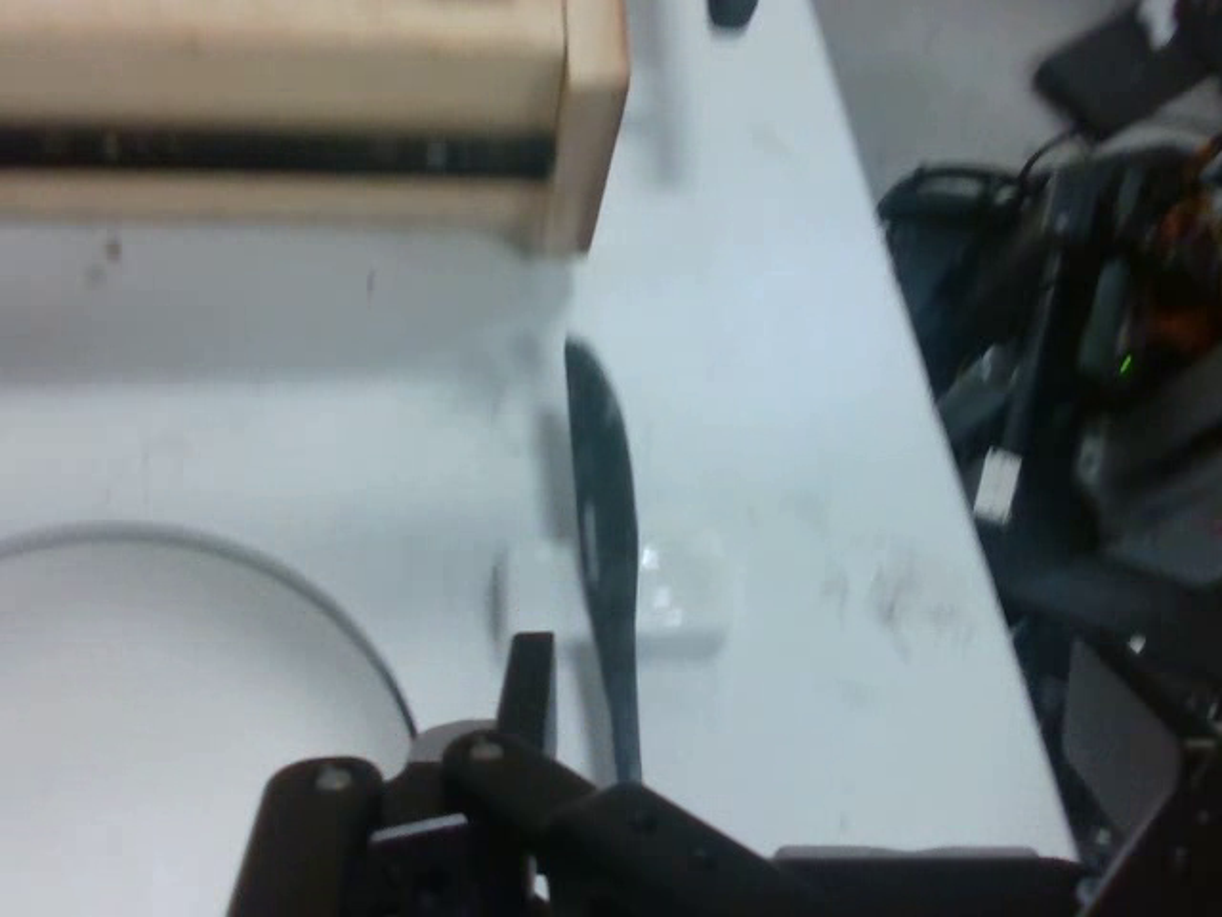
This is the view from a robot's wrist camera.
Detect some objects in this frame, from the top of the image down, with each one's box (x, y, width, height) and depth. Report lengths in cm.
- wooden box: [0, 0, 628, 252]; 32.2 cm
- black knife: [565, 338, 77, 443]; 35.2 cm
- clear plastic object: [496, 525, 245, 132]; 35.3 cm
- white plate: [0, 527, 411, 390]; 33.7 cm

